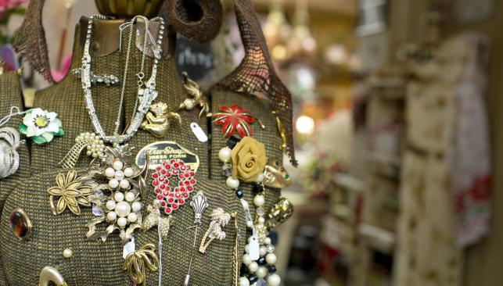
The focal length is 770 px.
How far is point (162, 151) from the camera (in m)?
0.752
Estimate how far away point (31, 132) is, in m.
0.742
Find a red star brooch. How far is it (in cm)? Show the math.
Pixel: (235, 120)
Endpoints: (213, 116), (264, 126)
Span in the image = √((264 - 213)² + (126 - 116)²) = 52 px
Physical span ≈ 5.4 cm
Distance = focal length × physical span / span in the image = 770 × 5.4 / 52 = 80.0 cm
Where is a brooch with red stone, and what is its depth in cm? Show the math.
Pixel: (169, 193)
Endpoints: (147, 230), (181, 160)
Span in the image = √((181 - 147)² + (230 - 160)²) = 78 px
Physical span ≈ 7.5 cm
Distance = focal length × physical span / span in the image = 770 × 7.5 / 78 = 74.0 cm
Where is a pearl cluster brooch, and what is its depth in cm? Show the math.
Pixel: (116, 195)
Endpoints: (117, 149), (123, 242)
Span in the image = √((123 - 117)² + (242 - 149)²) = 93 px
Physical span ≈ 8.7 cm
Distance = focal length × physical span / span in the image = 770 × 8.7 / 93 = 72.0 cm
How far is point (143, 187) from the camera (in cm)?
72.4
